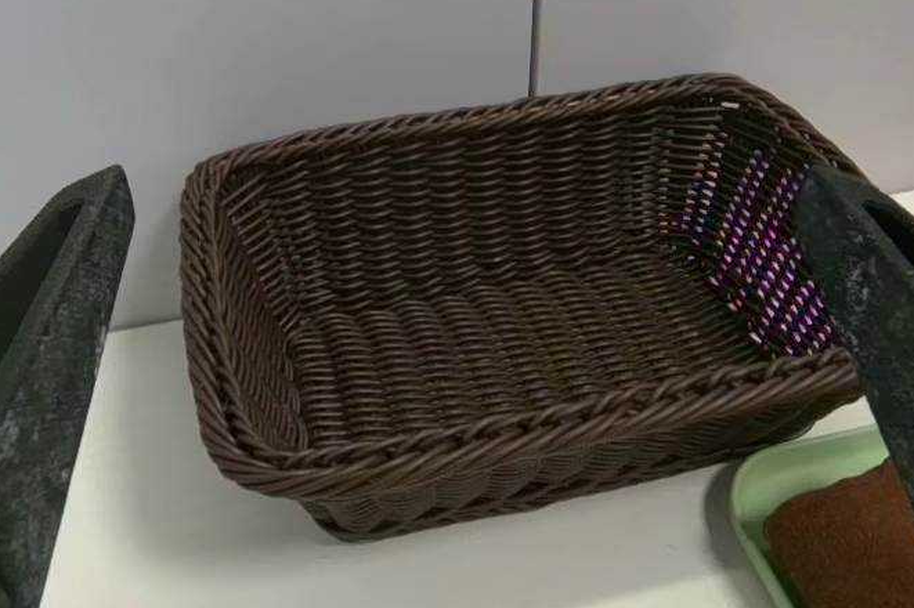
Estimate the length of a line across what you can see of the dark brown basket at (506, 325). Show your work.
Real size ≈ 18.8 cm
Edges: (496, 107), (558, 499)
Apparent size = √((558 − 496)² + (499 − 107)²) = 397 px
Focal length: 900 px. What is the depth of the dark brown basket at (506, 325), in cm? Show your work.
Depth = focal length × real size ÷ apparent size = 900 × 18.8 ÷ 397 = 42.6 cm
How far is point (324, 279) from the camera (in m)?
0.47
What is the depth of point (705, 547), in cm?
37.1
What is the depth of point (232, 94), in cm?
42.4
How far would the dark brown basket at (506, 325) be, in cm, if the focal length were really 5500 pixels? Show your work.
Depth = focal length × real size ÷ apparent size = 5500 × 18.8 ÷ 397 = 260.5 cm
